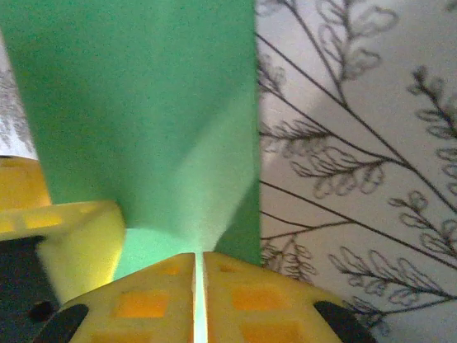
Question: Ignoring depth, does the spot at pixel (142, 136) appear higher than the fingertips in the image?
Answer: Yes.

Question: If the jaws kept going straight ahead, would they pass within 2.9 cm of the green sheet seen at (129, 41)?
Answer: no

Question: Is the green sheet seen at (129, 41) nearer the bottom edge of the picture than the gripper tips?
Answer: No.

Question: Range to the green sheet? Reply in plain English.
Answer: Close to 8.4 cm.

